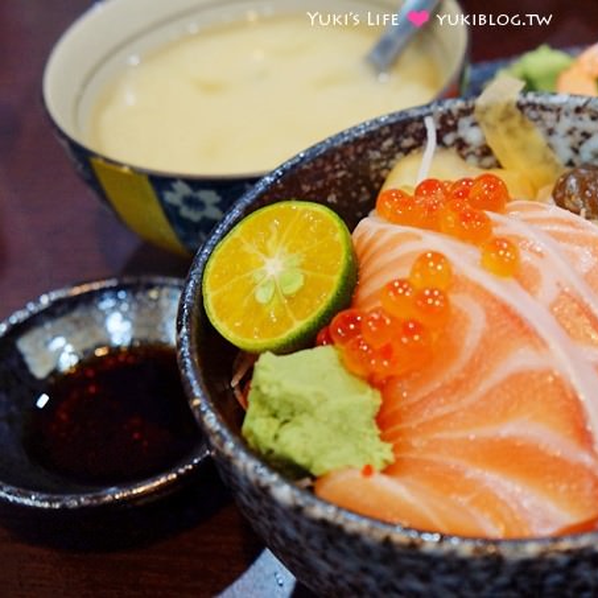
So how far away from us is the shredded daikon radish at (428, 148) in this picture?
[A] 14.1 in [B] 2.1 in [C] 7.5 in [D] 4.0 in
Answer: [A] 14.1 in
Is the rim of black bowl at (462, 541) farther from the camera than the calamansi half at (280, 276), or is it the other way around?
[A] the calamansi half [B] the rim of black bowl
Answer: [A] the calamansi half
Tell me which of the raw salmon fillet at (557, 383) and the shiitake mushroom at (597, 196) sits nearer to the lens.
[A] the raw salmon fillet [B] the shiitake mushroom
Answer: [A] the raw salmon fillet
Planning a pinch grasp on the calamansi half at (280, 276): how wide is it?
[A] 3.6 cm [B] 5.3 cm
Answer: [A] 3.6 cm
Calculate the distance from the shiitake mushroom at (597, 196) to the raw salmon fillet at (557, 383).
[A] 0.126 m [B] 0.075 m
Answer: [B] 0.075 m
